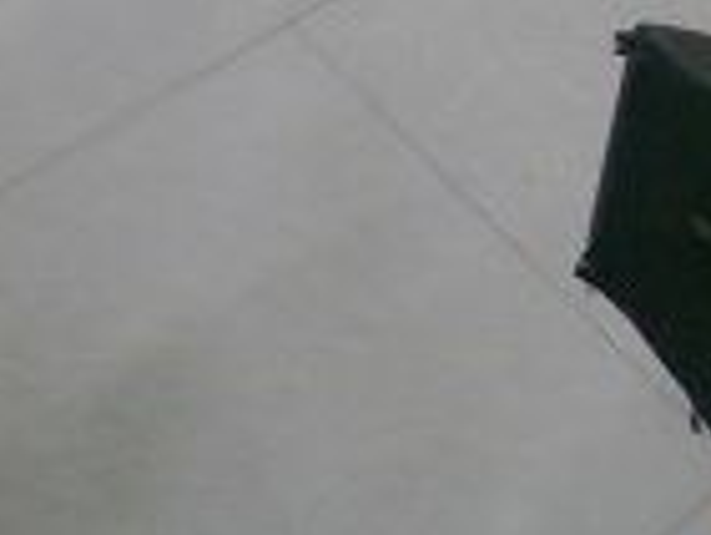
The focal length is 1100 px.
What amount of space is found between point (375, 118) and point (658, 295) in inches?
2.92

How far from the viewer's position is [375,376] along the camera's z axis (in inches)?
5.98

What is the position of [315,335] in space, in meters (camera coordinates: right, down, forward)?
(-0.006, 0.009, 0.153)

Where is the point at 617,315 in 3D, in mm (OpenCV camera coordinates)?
(35, 6, 163)

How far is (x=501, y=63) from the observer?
0.592 ft

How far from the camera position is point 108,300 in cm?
15.1

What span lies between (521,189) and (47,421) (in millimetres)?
77

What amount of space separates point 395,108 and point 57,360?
6.6 centimetres

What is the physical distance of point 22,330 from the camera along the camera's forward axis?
0.147 m

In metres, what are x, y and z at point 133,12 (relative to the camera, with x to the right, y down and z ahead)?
(-0.036, -0.042, 0.175)

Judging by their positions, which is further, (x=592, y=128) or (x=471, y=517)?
(x=592, y=128)

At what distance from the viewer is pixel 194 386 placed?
0.147m

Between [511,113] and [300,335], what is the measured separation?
0.168 feet

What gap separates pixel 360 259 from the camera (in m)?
0.160

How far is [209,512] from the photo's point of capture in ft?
0.458

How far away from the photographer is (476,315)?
159mm

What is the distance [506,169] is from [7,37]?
0.081m

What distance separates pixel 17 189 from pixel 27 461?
0.137 feet

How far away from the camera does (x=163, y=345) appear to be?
149 millimetres

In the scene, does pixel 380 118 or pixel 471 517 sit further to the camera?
pixel 380 118

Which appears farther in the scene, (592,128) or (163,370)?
(592,128)
